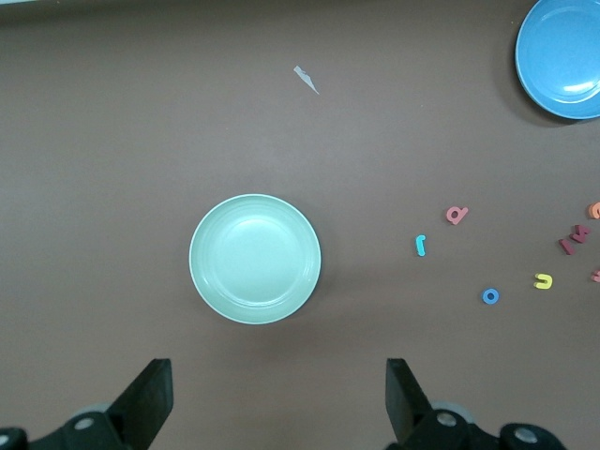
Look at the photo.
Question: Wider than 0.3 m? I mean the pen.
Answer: No pen in this image.

